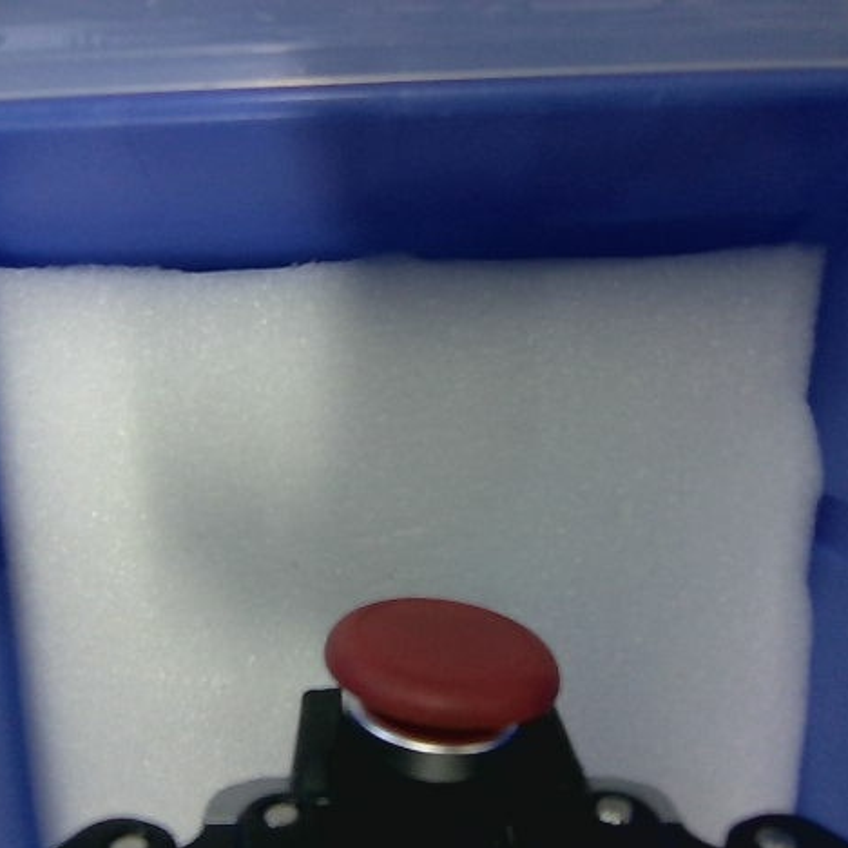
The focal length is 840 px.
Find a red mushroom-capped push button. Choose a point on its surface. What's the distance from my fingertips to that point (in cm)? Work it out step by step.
Where the fingertips would meet: at (437, 739), depth ~ 16.0 cm
Red mushroom-capped push button: at (446, 671), depth ~ 11.9 cm
Ahead = object depth - fingertip depth = 11.9 - 16.0 = -4.1 cm
Right of the fingertips ~ -0.2 cm
Down from the fingertips ~ -2.4 cm
Total distance = sqrt(ahead**2 + right**2 + down**2) = sqrt((-4.1)**2 + (-0.2)**2 + (-2.4)**2) = 4.8 cm
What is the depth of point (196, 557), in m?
0.179
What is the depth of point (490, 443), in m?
0.175
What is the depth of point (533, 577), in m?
0.180
